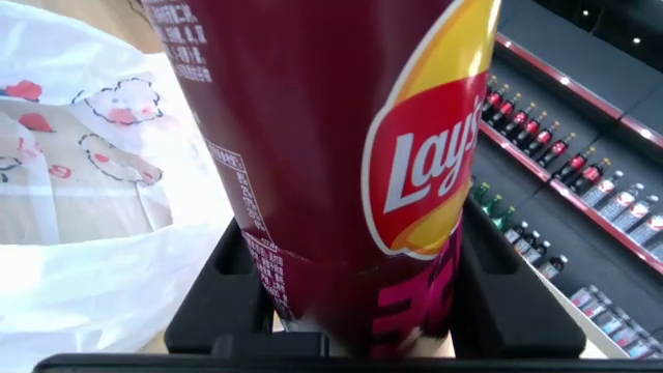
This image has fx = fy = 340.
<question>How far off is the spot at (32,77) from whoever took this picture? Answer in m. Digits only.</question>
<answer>0.279</answer>
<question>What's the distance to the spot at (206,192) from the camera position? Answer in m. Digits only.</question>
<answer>0.291</answer>
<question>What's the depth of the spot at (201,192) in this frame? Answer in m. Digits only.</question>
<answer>0.293</answer>
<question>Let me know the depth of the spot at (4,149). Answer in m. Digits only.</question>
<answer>0.234</answer>
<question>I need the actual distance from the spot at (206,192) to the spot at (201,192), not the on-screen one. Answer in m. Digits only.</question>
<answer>0.005</answer>
